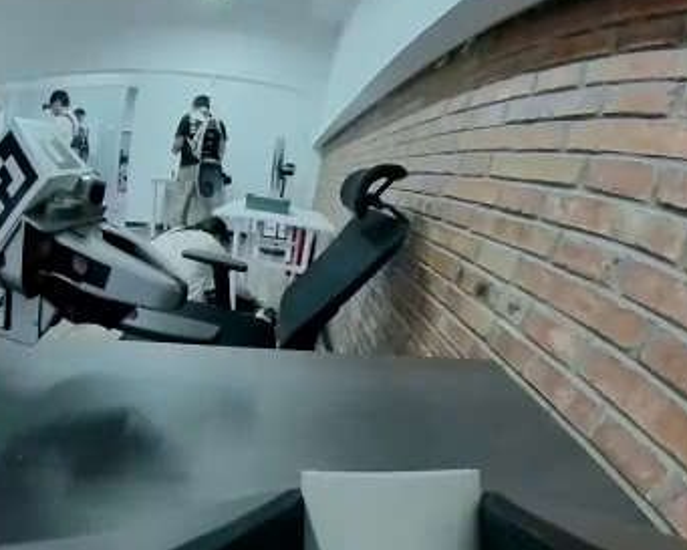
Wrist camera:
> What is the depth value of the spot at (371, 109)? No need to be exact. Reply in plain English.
Estimated at 6 feet.
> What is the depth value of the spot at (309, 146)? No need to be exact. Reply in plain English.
Estimated at 13 feet.
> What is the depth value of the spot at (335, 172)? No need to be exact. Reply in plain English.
Estimated at 9 feet.
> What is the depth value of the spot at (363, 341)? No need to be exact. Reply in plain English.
Estimated at 4 feet.
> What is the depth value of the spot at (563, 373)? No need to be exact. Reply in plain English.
Estimated at 1 foot.
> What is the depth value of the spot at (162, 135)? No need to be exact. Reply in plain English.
Estimated at 12 feet.
